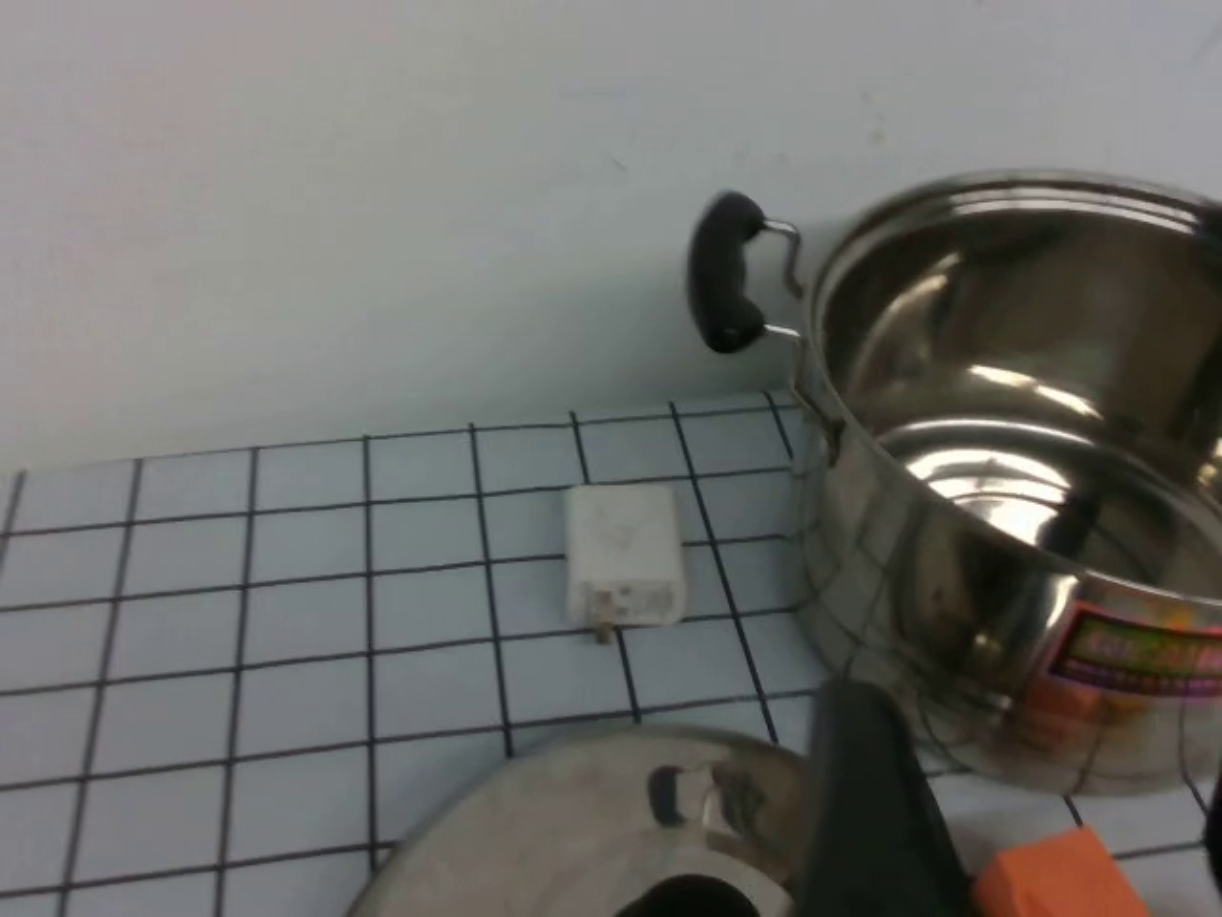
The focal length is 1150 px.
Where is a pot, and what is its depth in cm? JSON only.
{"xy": [1007, 367], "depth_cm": 53.1}
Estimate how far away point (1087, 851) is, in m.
0.361
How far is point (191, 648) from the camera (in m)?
0.448
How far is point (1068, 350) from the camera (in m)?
0.524
